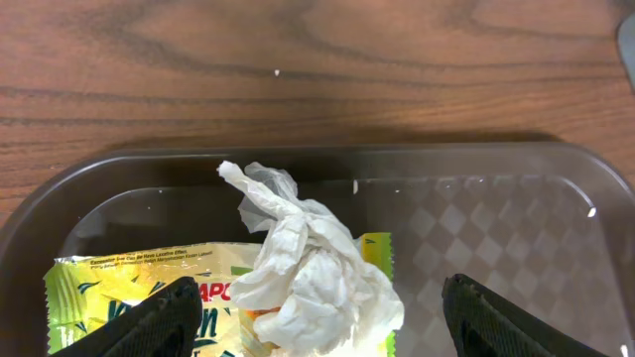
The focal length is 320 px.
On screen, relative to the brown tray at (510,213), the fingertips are lower.
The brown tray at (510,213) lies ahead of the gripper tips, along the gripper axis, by 0.079 metres.
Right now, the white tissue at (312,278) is 0.017 metres from the gripper tips.
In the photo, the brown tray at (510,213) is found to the right of the gripper.
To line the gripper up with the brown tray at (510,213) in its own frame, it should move 0.105 metres right and 0.022 metres down.
